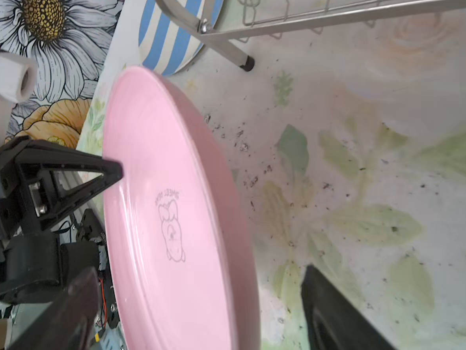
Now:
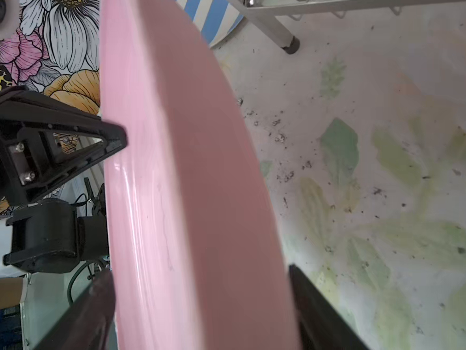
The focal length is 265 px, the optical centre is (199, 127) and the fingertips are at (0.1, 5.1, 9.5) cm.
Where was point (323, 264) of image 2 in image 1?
[288, 259]
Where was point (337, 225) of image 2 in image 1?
[296, 221]
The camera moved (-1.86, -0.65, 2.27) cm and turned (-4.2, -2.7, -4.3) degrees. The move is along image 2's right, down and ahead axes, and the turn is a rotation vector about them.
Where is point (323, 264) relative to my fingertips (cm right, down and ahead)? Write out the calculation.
In image 1: (288, 259)
Lens distortion: small
Corrected for the turn = (288, 259) rotated by (4.2, 2.7, 4.3) degrees = (289, 244)
Parallax in x = 289 - 323 = -34 px
Pixels from centre = 289 - 199 = 90 px
Depth = (focal length * move right - pixels from centre * move ahead) / parallax = (265 * (-1.86) - 90 * 2.27) / (-34) = (-492.9 - 204.3) / (-34) = -697.2 / (-34) = 20.5 cm
Right of the camera ≈ 9.6 cm
Down from the camera ≈ 9.9 cm
Offset = (right, down, depth) - fingertips = (9.6, 9.9, 20.5) - (0.1, 5.1, 9.5) = (9.5, 4.8, 11.0) cm
Between the fingers? no
